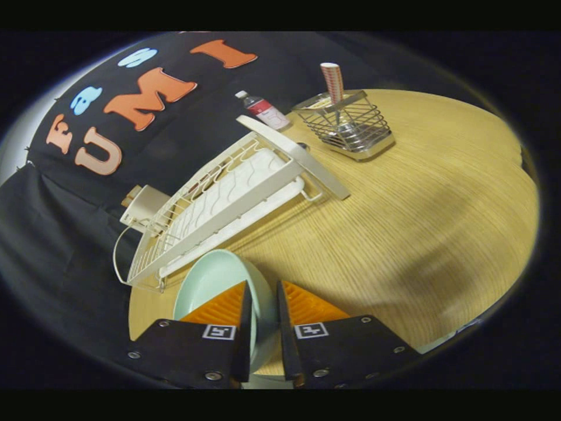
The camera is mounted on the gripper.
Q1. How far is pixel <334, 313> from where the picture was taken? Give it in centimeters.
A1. Estimated at 9.2 centimeters.

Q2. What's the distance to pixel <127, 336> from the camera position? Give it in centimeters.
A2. It's about 50.4 centimeters away.

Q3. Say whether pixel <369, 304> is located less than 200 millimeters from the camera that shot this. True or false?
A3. true

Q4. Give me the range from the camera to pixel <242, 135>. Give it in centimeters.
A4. About 67.4 centimeters.

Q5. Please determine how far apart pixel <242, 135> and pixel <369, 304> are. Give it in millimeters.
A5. Looks like 721 millimeters.

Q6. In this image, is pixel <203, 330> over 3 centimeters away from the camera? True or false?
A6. true

